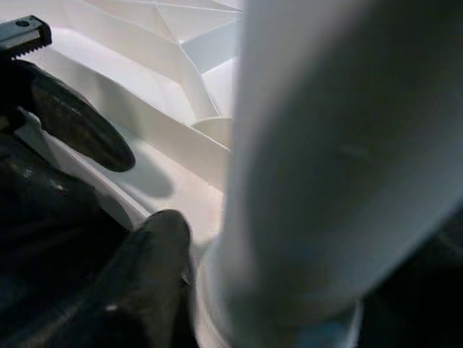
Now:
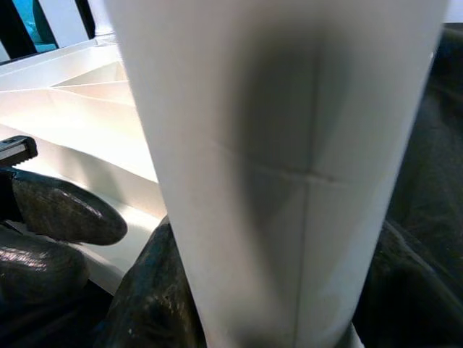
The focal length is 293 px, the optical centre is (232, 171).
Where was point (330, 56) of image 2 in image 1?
out of view
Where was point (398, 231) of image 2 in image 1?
on the gripper
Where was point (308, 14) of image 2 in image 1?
out of view
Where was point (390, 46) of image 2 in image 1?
out of view
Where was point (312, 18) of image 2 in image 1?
out of view
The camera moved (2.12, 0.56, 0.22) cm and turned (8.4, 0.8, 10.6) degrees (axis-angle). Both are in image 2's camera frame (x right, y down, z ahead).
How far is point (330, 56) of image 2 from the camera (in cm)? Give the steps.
Match in image 1: out of view, so can't triangulate
Estimated depth: about 4.5 cm
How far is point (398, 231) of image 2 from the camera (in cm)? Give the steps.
Match in image 1: it moves with the camera, so can't triangulate
Estimated depth: about 6.6 cm
